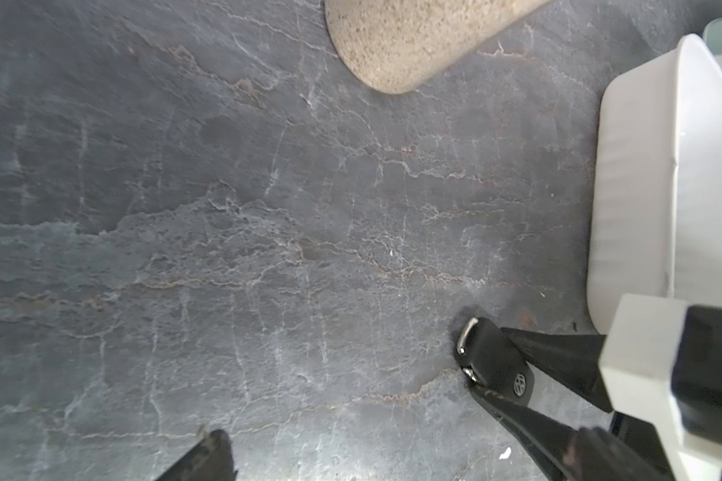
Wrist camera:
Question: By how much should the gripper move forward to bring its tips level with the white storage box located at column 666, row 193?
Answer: 7.1 in ahead.

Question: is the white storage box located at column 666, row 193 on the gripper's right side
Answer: Yes.

